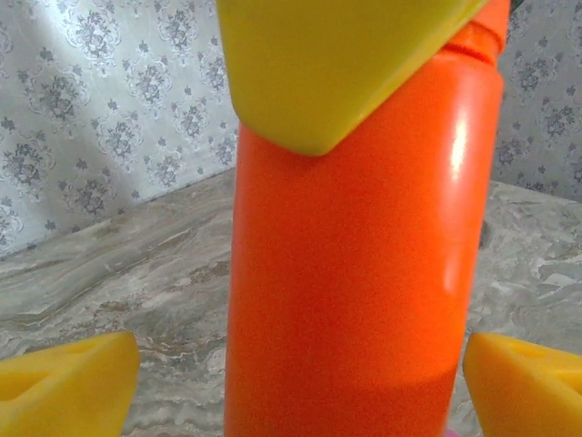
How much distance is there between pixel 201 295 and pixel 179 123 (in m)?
0.30

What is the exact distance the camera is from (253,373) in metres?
0.07

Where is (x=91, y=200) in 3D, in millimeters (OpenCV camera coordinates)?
(-278, -25, 482)

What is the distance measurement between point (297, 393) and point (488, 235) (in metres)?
0.46

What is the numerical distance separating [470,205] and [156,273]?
38.3 centimetres

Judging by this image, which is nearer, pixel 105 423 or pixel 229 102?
pixel 105 423

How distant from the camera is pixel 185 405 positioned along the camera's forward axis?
0.26m

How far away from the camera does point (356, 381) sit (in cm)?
6.4

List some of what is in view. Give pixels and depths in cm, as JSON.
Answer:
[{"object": "orange bottle", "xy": [355, 255], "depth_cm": 6.0}]

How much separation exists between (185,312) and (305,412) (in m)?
0.30

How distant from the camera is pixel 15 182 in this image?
0.41 m

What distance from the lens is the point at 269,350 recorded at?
68 millimetres

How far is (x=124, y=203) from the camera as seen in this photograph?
0.52 meters

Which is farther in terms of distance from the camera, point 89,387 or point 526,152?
point 526,152

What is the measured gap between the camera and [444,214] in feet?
0.20

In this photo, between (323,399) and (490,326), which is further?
(490,326)

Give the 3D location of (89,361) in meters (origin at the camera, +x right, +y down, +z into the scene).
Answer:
(-0.044, 0.030, 0.075)

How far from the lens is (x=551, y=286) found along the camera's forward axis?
14.68 inches
